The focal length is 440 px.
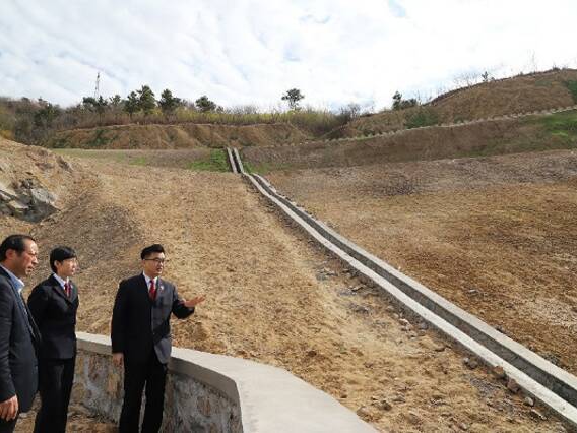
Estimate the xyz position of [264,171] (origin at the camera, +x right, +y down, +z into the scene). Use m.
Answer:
(-1.33, -2.50, 24.19)

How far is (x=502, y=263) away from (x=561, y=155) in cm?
1229

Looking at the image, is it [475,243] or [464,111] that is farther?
[464,111]

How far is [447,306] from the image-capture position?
21.3ft

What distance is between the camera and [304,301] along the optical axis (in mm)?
6894

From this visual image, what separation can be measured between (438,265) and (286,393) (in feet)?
19.5

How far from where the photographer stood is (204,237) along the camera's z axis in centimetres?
1051

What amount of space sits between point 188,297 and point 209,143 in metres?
37.9

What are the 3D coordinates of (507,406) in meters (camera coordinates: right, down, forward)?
(2.09, 1.81, 4.25)

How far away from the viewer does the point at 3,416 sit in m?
2.74

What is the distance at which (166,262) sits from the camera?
8416mm

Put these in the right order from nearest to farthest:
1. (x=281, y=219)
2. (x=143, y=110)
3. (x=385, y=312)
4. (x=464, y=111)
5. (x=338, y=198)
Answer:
1. (x=385, y=312)
2. (x=281, y=219)
3. (x=338, y=198)
4. (x=464, y=111)
5. (x=143, y=110)

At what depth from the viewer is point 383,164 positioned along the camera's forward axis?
820 inches

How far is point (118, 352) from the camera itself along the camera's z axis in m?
3.88

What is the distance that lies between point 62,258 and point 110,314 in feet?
11.3

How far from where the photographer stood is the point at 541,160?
17.5 meters

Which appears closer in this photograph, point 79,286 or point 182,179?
point 79,286

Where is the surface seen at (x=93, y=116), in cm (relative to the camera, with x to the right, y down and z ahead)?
(-2261, -1162, 5021)

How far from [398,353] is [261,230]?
6.37m

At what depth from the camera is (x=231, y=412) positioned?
3.38 meters

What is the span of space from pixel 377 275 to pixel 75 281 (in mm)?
6041

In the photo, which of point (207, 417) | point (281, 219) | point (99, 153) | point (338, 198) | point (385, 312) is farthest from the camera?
point (99, 153)
